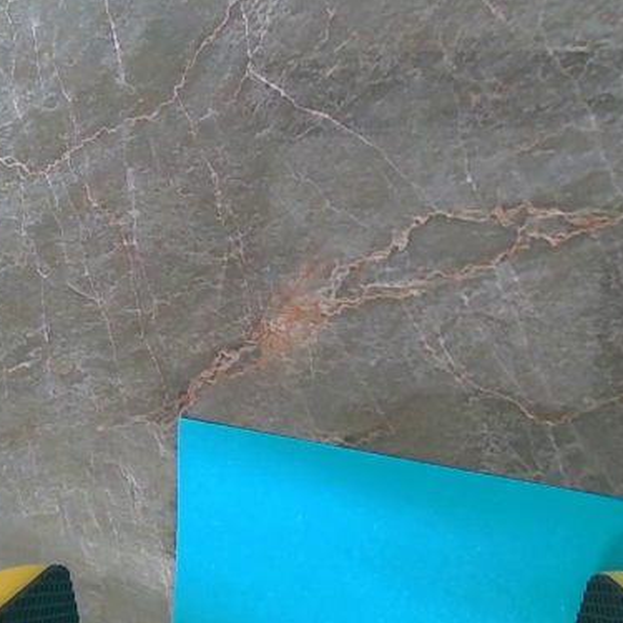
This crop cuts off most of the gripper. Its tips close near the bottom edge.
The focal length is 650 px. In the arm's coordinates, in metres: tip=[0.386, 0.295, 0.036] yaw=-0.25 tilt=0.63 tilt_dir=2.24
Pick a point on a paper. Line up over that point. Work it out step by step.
Paper: at (374, 607)
Going straight down, the gripper lands at: (382, 555)
Gap right in the picture ≈ -0.002 m
Gap up in the picture ≈ -0.010 m
Picture right, in the arm's axes = (cos(yaw), sin(yaw)) = (cos(-0.25), sin(-0.25)) = (0.969, -0.247)
Picture up, in the arm's axes = (-sin(yaw), cos(yaw)) = (0.247, 0.969)
Move = gap right × picture right + gap up × picture up = -0.002 × (0.969, -0.247) + (-0.010) × (0.247, 0.969) = (-0.004, -0.009) m
Goal = tip + move = (0.386, 0.295) + (-0.004, -0.009) = (0.382, 0.286) m
Length of the move = √((-0.004)² + (-0.009)²) = 0.010 m
Lined up before moving (within 0.02 m)? 0.010 < 0.02, so yes
